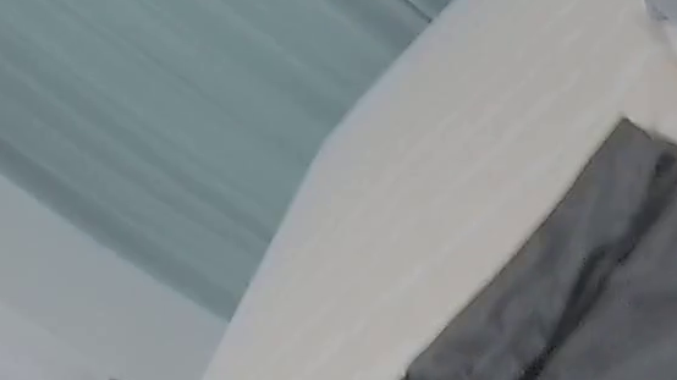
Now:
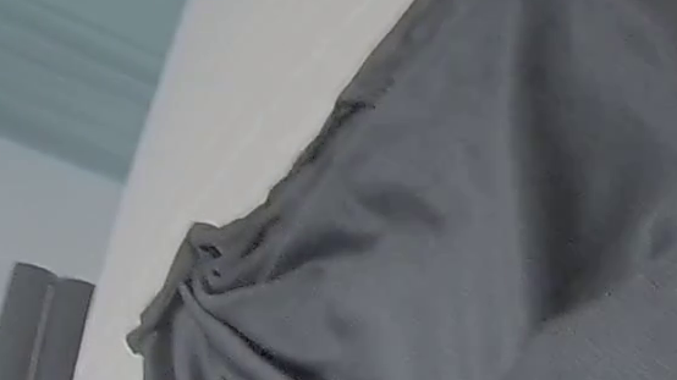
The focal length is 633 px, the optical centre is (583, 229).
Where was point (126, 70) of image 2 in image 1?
[247, 215]
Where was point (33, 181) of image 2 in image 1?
[142, 304]
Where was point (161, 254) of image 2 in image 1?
out of view
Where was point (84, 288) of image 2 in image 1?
out of view
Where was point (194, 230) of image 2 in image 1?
out of view
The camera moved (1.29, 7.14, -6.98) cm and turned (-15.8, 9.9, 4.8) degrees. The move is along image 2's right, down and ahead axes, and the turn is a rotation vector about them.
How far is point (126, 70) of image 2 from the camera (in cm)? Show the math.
In image 1: (247, 215)
Lens distortion: too large to triangulate
Depth ≈ 180.8 cm
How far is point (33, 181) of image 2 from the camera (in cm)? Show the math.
In image 1: (142, 304)
Lens distortion: too large to triangulate
Depth ≈ 193.0 cm
